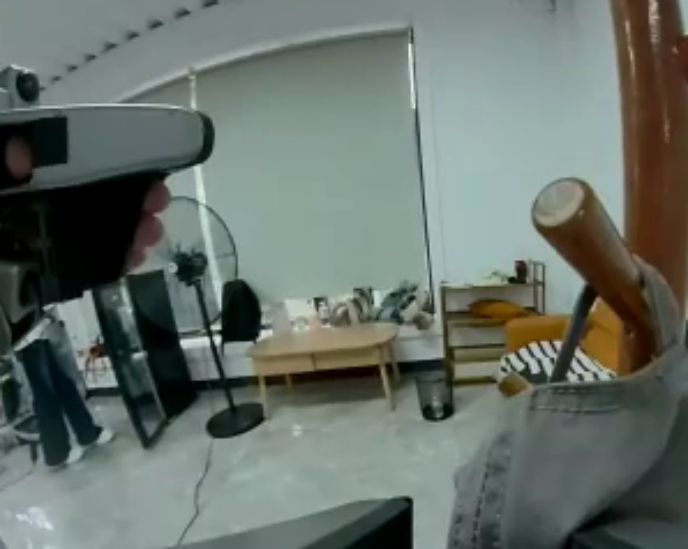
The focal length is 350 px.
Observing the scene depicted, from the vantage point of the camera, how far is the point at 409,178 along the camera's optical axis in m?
2.503

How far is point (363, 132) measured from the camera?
253.7cm

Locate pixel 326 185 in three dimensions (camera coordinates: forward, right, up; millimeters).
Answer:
(2656, -140, 643)

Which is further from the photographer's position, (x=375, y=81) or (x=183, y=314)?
(x=183, y=314)

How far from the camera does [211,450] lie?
1962 mm

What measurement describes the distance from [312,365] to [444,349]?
0.859 meters

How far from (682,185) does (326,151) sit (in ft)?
8.789

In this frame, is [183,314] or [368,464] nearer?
[368,464]

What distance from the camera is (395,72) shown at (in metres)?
2.418

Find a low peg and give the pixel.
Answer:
[578, 243]

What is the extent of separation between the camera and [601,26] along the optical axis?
1.421 meters

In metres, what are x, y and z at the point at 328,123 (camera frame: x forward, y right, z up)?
(2.589, -0.149, 1.088)

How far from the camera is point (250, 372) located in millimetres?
2876

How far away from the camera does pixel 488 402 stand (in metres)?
1.827

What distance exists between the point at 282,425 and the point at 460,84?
2504mm

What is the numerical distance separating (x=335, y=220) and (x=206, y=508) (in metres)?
1.966

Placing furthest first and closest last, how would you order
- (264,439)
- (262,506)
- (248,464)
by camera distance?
(264,439) → (248,464) → (262,506)

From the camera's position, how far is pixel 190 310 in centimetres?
287.9
